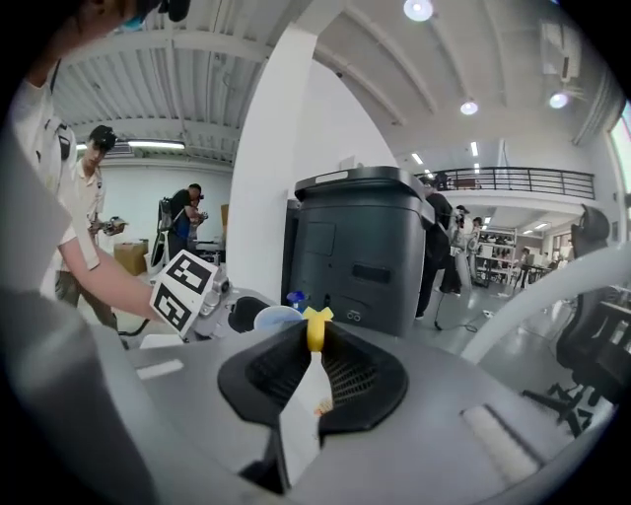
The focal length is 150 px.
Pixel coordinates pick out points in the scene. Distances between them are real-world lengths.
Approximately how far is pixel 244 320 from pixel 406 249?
45.4cm

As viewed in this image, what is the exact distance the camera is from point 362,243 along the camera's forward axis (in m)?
0.468

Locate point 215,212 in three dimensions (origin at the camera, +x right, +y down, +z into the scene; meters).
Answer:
(-2.182, -0.727, 2.733)

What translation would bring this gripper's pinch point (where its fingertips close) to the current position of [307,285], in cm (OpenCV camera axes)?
(-4.1, 10.9, 50.3)

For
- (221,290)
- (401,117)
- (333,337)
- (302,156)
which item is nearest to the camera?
(333,337)

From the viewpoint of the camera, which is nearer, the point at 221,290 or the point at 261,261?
the point at 221,290

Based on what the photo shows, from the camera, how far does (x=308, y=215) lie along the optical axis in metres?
0.620

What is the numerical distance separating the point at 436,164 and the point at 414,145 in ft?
3.233

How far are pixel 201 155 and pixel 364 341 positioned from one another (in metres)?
3.911

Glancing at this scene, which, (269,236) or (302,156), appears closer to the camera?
(269,236)

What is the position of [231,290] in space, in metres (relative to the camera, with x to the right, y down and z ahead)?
(-0.143, 0.071, 0.218)

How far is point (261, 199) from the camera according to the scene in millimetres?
569

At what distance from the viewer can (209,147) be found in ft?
7.447

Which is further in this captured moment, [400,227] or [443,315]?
[443,315]

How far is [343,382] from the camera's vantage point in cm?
7.4

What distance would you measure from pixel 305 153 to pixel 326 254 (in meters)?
1.426

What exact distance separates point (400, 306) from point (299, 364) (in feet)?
1.443

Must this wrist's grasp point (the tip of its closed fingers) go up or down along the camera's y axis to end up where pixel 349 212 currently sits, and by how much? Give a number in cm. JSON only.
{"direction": "up", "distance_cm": 17.1}

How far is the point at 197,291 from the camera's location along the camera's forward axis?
147mm

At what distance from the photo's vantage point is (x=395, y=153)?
14.895ft

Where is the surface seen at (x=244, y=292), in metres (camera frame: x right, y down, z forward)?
(-0.128, 0.078, 0.234)

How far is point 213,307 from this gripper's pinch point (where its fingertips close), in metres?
0.146

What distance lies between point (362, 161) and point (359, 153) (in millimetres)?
310

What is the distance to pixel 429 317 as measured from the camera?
60.14 inches

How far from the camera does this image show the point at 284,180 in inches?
24.14

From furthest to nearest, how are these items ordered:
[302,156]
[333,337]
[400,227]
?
[302,156]
[400,227]
[333,337]

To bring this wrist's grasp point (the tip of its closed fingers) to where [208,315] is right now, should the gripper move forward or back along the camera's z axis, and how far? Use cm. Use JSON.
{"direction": "forward", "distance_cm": 4.8}
